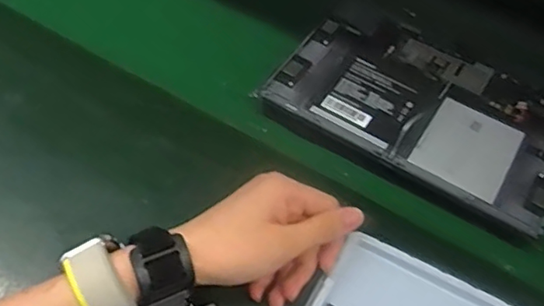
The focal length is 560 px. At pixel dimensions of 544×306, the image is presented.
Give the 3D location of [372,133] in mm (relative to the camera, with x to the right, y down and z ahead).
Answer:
(84, -16, 469)

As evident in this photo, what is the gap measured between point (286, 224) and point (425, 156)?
0.490 feet

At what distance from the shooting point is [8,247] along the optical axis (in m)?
0.424

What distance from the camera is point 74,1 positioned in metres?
0.575

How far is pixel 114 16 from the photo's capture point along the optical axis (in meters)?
0.567

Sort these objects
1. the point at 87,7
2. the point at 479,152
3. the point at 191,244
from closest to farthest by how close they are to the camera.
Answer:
the point at 191,244 → the point at 479,152 → the point at 87,7

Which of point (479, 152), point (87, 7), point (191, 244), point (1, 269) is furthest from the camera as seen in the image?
point (87, 7)

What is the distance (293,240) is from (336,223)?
3.4 cm

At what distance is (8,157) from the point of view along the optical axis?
1.523ft

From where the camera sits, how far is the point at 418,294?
397mm

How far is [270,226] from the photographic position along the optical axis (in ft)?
1.209

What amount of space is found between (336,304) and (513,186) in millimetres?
173

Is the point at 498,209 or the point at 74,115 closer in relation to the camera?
the point at 498,209

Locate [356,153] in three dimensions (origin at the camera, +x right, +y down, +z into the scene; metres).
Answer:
(0.070, 0.000, 0.467)

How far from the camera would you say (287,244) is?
37.1 cm

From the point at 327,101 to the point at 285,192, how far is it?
0.132 m

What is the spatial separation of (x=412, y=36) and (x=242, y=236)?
0.284 meters

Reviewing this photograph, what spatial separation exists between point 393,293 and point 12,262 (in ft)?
0.916

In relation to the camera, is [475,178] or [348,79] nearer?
[475,178]

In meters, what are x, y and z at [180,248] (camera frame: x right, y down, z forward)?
(-0.057, 0.059, 0.352)

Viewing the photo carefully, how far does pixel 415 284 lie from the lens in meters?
0.401

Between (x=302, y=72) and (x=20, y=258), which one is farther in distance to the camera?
(x=302, y=72)

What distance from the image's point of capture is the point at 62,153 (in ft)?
1.543
